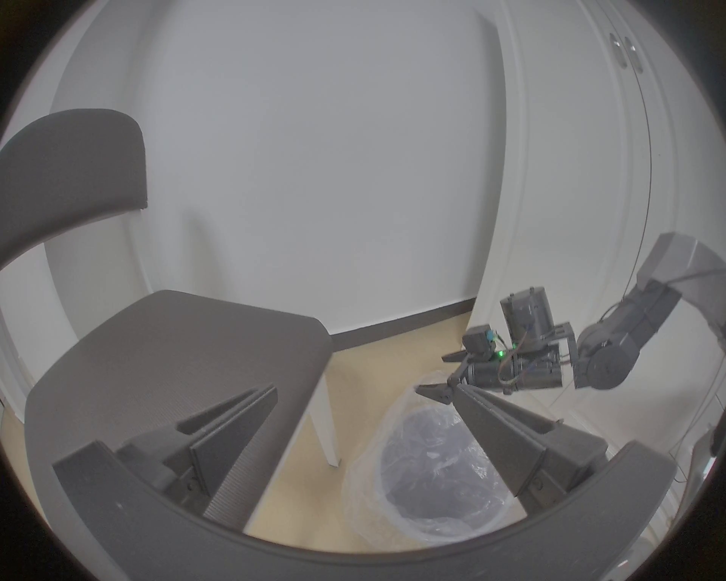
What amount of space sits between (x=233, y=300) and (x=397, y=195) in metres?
0.602

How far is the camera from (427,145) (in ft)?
1.748

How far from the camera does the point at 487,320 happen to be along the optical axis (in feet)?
1.945

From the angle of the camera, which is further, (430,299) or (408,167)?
(430,299)

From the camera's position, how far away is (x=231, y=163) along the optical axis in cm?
37.1

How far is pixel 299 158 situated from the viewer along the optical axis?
432 mm

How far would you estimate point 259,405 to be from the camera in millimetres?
76

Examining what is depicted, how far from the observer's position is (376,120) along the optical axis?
1.468ft

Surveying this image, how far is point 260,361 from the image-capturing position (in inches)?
5.77

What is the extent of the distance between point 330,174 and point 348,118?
0.558 ft

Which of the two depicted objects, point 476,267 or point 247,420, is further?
point 476,267

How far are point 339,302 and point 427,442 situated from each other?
49.0 centimetres

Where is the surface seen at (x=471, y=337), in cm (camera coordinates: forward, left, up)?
(24.1, -14.8, -6.3)

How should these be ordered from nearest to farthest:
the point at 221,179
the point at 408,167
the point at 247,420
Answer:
the point at 247,420, the point at 221,179, the point at 408,167

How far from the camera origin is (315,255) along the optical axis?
564 millimetres

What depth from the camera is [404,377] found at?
2.111ft

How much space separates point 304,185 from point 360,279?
0.338m

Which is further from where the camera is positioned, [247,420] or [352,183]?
[352,183]

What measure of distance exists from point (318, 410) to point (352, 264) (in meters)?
0.454

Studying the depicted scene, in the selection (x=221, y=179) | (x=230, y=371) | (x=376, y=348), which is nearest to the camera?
(x=230, y=371)

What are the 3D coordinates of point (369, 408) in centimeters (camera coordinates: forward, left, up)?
(54.0, -1.9, -35.8)

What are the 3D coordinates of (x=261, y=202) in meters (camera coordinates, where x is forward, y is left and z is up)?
(0.445, 0.263, 0.228)

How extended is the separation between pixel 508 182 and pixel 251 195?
2.271 ft
